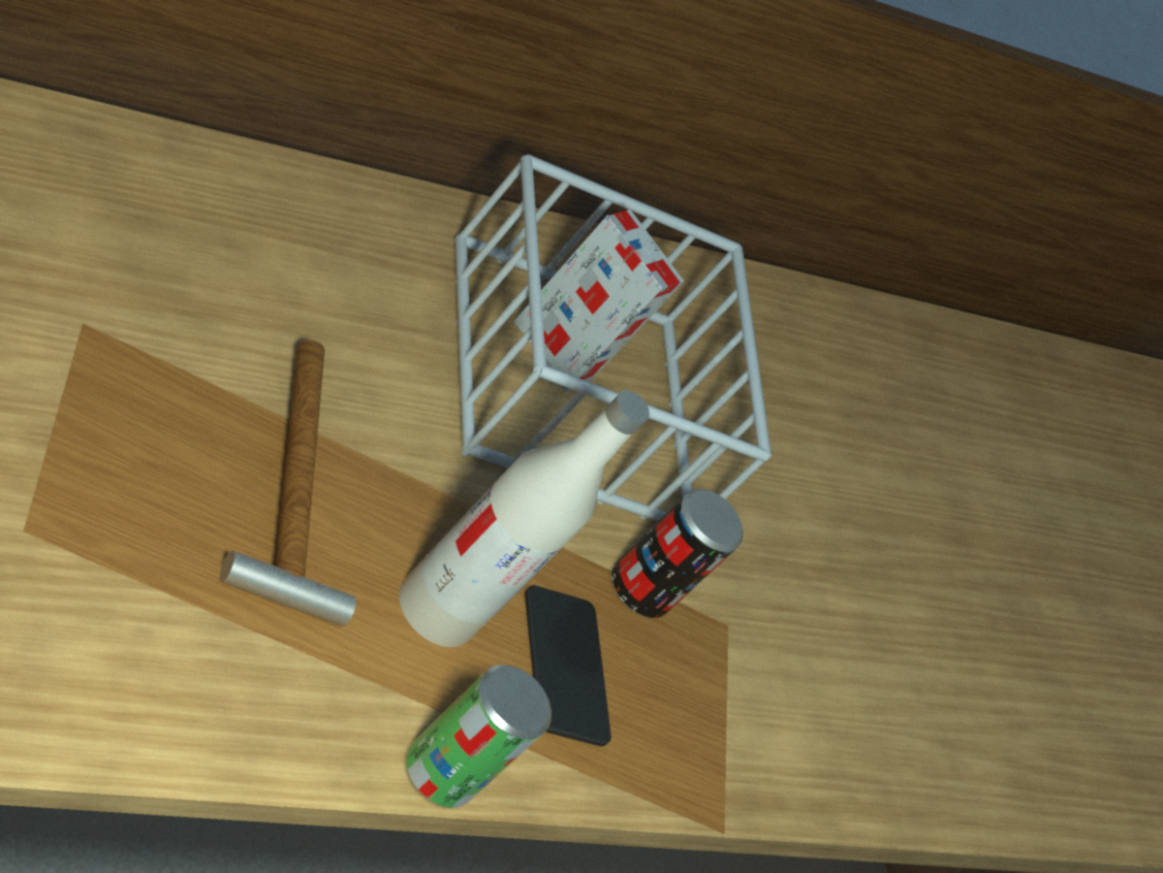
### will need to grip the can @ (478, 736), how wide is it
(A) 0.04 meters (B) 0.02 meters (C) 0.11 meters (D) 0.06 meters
D

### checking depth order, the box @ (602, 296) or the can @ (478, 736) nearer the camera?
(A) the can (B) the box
A

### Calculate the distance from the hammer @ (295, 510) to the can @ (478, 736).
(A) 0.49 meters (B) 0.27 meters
B

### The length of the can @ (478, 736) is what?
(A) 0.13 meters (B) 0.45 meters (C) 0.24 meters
A

